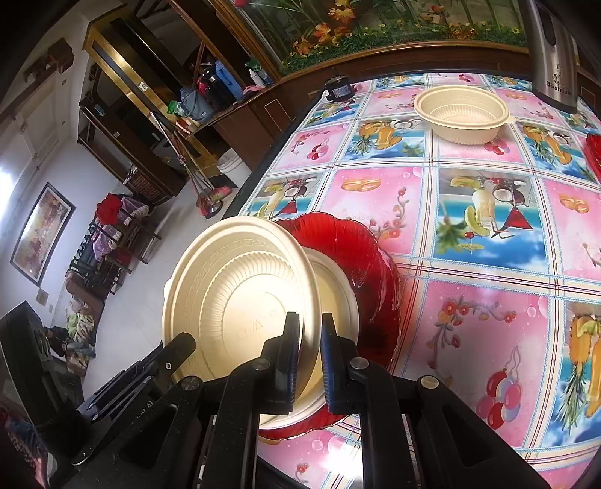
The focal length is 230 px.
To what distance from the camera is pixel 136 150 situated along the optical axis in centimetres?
256.4

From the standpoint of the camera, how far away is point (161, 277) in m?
2.107

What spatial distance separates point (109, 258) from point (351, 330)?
3603 mm

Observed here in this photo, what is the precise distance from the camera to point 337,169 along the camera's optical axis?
319mm

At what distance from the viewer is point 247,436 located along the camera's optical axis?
4.6cm

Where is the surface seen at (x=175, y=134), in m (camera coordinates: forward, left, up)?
(1.680, 1.223, 1.168)

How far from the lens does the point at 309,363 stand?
0.105 m

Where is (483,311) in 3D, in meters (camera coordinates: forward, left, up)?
(0.145, -0.144, -0.042)

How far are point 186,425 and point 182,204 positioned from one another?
11.164 feet

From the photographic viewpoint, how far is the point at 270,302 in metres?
0.175

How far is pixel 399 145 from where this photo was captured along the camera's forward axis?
0.289m

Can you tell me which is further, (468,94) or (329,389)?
(468,94)

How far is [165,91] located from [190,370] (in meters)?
2.262

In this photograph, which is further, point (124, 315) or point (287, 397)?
point (124, 315)

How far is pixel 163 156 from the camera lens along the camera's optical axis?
10.201ft

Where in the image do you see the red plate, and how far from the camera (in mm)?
(361,263), 171 mm

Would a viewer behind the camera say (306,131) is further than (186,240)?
No

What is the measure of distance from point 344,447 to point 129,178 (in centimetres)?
460.3
